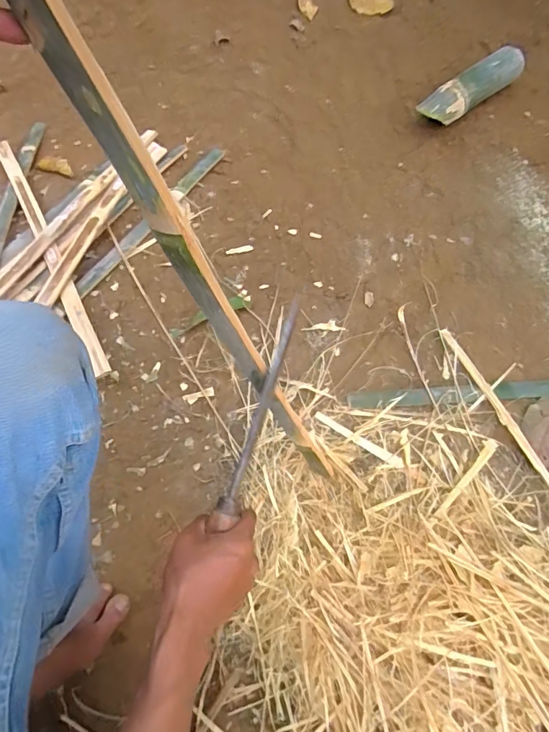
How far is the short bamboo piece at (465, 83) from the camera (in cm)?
100.5
